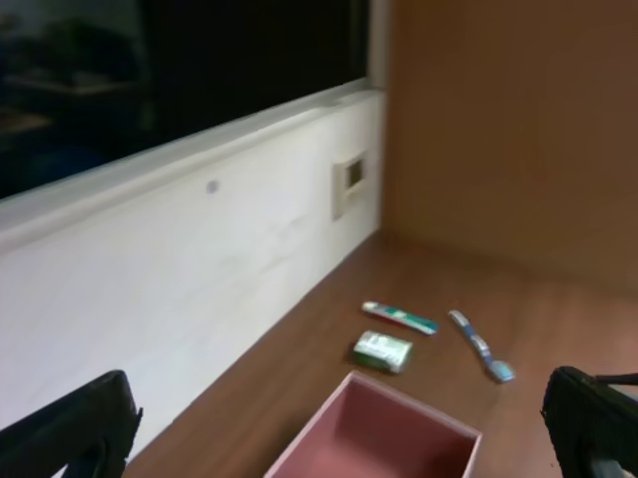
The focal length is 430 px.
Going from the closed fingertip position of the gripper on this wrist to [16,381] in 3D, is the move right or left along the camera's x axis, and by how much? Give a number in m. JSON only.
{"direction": "left", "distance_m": 0.310}

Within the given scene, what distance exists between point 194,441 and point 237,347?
6.68 inches

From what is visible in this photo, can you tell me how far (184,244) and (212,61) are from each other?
0.780 meters

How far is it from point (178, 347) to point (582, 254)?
86.6 centimetres

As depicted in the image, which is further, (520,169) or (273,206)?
(520,169)

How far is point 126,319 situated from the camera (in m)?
0.545

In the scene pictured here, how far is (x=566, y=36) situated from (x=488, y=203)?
380 mm

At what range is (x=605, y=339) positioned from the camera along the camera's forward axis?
30.84 inches

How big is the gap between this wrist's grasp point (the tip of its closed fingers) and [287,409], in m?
0.630

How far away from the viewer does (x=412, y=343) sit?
0.793 meters

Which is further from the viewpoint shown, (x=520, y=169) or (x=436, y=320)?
(x=520, y=169)

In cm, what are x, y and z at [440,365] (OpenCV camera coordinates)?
(21.4, 22.3, 74.5)

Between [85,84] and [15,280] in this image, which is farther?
[85,84]

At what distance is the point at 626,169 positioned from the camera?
0.831 m

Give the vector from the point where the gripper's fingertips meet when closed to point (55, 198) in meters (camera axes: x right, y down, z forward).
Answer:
(-0.277, -0.076, 0.365)

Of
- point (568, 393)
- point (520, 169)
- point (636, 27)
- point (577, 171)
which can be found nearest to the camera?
point (568, 393)

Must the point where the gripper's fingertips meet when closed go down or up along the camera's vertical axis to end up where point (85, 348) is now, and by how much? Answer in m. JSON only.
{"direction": "down", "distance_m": 0.091}

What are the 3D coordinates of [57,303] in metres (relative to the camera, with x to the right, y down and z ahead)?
(-0.272, 0.067, 0.464)

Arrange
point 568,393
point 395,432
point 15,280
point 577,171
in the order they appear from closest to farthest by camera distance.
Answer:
1. point 568,393
2. point 15,280
3. point 395,432
4. point 577,171

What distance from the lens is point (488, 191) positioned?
1.000m

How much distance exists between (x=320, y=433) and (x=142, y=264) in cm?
31.4

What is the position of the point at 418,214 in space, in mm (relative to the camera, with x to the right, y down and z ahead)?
(262, -65, 1126)

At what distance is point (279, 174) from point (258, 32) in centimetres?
73.6

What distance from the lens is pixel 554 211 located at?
93.7 cm

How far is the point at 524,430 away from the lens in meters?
0.625

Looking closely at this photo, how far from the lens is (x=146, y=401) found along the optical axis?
2.009ft

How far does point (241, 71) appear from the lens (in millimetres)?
1262
